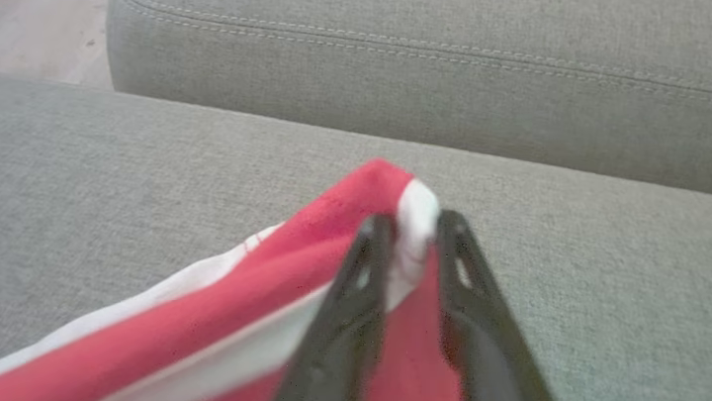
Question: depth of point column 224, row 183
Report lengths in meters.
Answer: Roughly 0.204 meters.

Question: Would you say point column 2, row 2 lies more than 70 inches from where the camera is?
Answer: no

